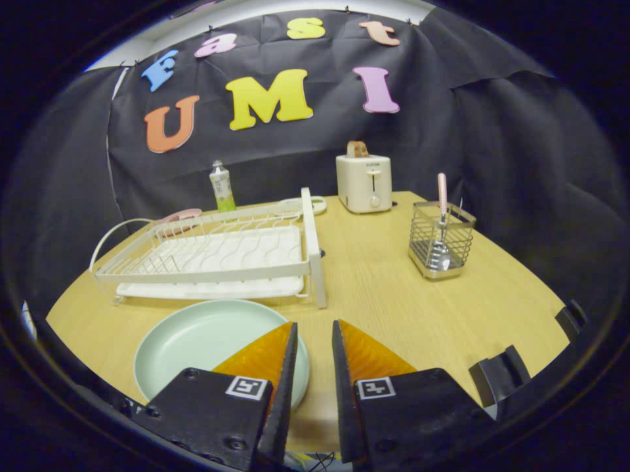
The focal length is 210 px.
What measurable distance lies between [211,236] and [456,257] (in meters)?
0.53

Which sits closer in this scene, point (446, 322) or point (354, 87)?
point (446, 322)

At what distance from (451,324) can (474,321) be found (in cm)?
3.7

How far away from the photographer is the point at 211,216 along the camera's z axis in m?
0.44

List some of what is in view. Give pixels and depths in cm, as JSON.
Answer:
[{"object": "small green bottle", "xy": [222, 187], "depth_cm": 57.5}, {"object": "pink handle", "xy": [441, 190], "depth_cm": 27.8}, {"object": "white dish rack", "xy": [222, 252], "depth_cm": 41.2}, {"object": "white toaster", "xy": [363, 182], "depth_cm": 51.9}, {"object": "wooden table", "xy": [392, 301], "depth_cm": 25.7}, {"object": "pale green plate", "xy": [192, 347], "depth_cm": 18.4}]

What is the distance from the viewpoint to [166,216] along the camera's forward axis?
83.5 cm

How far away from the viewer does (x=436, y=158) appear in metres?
0.82

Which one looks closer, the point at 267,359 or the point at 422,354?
the point at 267,359

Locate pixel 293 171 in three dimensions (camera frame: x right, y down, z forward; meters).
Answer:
(-0.091, -0.305, 0.831)

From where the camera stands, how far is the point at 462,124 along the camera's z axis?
2.356 ft

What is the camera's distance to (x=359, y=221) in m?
0.54

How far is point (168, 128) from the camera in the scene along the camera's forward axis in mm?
659

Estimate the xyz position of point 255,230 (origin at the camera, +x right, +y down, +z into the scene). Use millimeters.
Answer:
(-144, -16, 501)

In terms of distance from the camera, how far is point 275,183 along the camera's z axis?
0.85 metres

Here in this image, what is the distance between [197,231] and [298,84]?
776 millimetres

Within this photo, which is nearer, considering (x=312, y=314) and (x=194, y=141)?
(x=312, y=314)

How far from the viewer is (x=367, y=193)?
53.1 centimetres

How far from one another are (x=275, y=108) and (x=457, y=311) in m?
0.94
